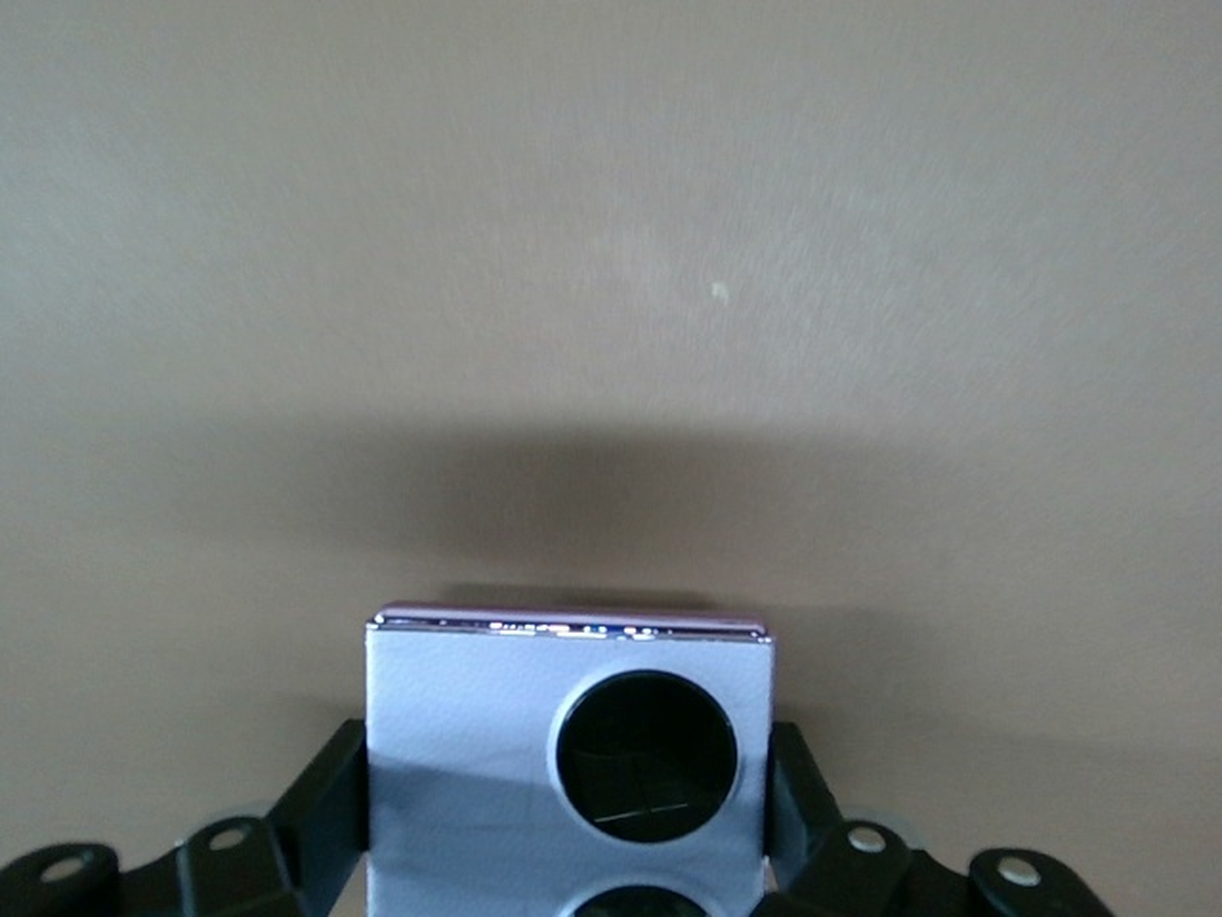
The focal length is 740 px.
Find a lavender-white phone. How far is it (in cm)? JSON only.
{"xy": [569, 757], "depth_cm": 12.8}
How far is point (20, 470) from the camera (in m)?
0.17
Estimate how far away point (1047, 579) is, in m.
0.16
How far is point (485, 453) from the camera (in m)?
0.17
